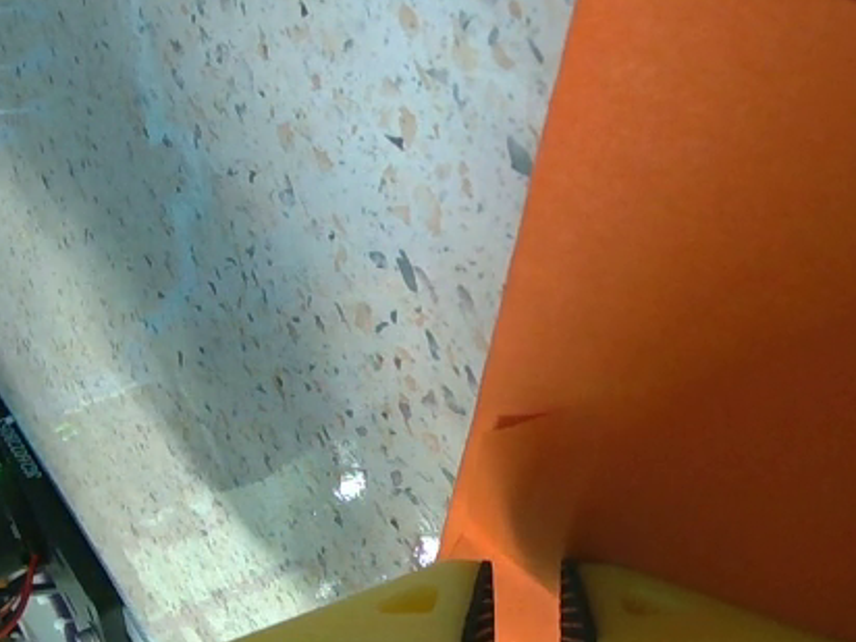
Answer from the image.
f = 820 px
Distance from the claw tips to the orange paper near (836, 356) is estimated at 5.2 centimeters.
